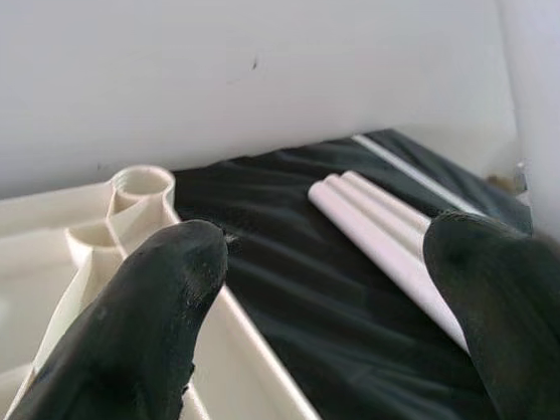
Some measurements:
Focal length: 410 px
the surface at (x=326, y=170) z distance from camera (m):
0.530
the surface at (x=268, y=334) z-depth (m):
0.316
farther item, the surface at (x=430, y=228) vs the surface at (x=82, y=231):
surface at (x=82, y=231)
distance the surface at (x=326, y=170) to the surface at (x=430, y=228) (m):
0.435
